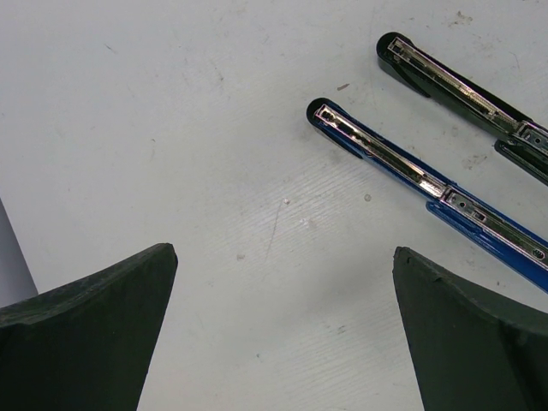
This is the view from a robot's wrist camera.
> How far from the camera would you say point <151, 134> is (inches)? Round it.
About 16 in.
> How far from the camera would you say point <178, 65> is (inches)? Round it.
About 16 in.
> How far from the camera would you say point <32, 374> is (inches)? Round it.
About 3 in.
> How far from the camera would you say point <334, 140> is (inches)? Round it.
About 14 in.
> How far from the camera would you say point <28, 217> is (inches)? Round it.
About 17 in.
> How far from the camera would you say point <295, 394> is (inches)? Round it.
About 14 in.
